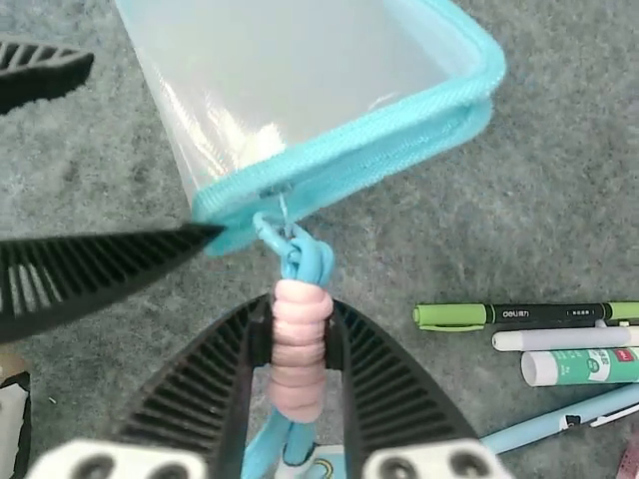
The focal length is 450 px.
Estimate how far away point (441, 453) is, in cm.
7.8
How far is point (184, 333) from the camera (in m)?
0.266
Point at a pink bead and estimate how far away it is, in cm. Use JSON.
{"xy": [300, 349], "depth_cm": 12.6}
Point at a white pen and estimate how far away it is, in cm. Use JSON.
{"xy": [564, 339], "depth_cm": 26.7}
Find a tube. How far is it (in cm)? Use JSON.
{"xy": [579, 367], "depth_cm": 26.0}
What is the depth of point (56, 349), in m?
0.263
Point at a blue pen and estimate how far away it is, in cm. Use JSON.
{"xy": [560, 419], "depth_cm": 26.6}
